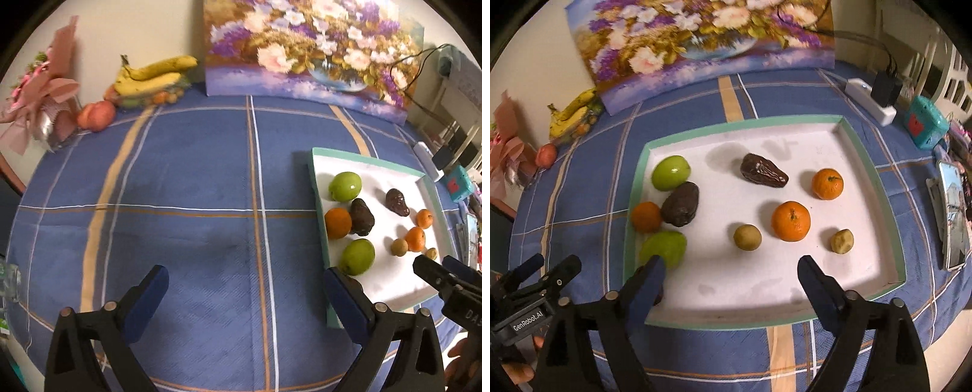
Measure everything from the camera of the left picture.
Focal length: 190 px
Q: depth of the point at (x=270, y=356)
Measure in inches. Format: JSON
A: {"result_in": 5.6}
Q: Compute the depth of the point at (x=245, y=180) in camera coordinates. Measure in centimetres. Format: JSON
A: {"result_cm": 24.1}
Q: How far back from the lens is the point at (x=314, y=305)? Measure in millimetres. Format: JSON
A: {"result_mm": 170}
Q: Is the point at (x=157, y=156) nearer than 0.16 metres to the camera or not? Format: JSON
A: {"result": false}
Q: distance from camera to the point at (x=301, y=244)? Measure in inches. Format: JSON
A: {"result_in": 8.0}
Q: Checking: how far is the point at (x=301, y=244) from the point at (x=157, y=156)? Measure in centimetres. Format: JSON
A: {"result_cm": 24.4}
